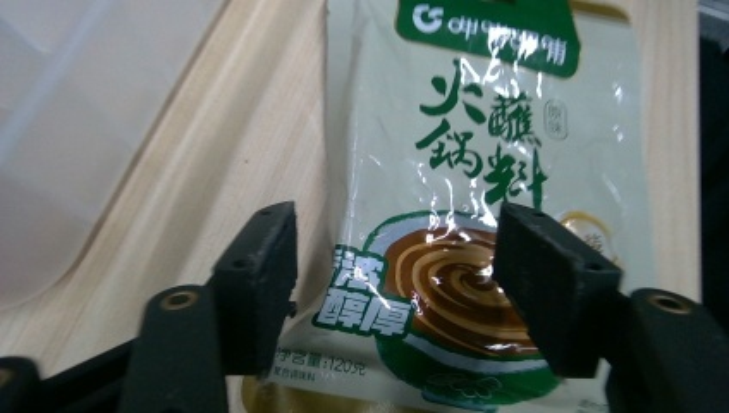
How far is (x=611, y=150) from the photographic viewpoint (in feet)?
0.452

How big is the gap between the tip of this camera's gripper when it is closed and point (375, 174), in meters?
0.018

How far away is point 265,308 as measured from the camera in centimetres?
6.9

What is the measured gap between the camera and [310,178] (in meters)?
0.130

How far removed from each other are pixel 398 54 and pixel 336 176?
0.172 ft

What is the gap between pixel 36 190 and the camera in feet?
0.277

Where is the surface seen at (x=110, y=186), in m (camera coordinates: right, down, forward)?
(-0.079, -0.006, 0.115)

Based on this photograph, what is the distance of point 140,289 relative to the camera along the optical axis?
0.114 metres

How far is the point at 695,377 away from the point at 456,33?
12.9 cm

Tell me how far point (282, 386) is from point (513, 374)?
62mm

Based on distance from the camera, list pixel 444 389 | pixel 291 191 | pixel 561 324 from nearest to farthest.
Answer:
pixel 561 324 → pixel 444 389 → pixel 291 191

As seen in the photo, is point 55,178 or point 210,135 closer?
point 55,178

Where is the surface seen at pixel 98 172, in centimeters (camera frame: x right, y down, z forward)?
(-7.6, -1.0, 10.6)

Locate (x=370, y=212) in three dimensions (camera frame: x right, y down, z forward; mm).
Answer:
(2, 2, 108)

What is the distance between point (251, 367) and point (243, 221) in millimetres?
64

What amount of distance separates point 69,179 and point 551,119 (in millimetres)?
153

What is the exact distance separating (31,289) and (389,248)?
97 millimetres

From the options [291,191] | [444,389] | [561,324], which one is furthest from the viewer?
[291,191]

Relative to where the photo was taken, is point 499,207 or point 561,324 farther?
point 499,207

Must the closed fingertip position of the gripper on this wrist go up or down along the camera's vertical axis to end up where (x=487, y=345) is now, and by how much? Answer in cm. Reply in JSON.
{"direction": "down", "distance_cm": 3.0}

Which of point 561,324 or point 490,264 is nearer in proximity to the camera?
point 561,324

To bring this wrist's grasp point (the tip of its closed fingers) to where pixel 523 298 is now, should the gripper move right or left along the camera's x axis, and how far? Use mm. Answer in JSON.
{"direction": "right", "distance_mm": 26}

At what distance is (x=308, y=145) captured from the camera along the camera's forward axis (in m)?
0.134

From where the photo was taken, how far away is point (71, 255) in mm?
105

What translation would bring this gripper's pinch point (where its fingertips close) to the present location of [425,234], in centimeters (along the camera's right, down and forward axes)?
(0.8, 0.1, -0.4)

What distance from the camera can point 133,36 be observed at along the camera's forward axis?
0.328 feet

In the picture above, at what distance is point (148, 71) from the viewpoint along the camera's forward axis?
0.372 ft
